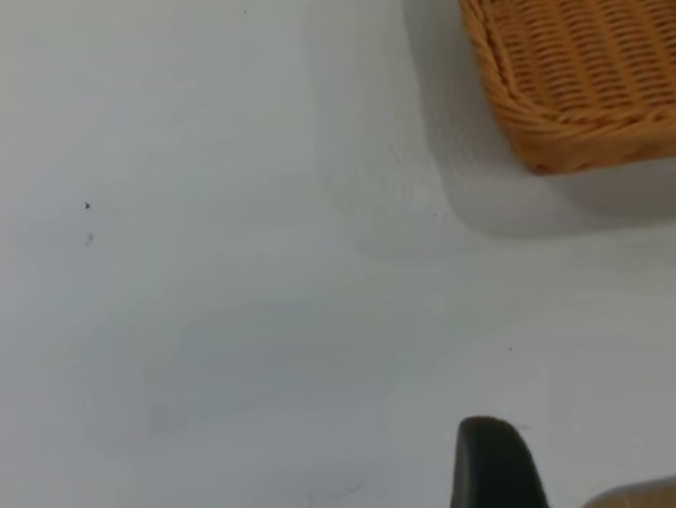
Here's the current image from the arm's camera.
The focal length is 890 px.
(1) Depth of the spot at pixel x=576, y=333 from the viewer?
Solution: About 17.9 inches.
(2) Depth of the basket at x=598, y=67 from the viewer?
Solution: About 20.3 inches.
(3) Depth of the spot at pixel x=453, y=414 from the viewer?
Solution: About 17.2 inches.
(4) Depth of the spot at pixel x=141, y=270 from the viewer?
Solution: About 18.7 inches.
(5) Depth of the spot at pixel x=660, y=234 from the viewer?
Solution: About 18.9 inches.
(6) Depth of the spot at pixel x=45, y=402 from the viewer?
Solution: About 17.5 inches.
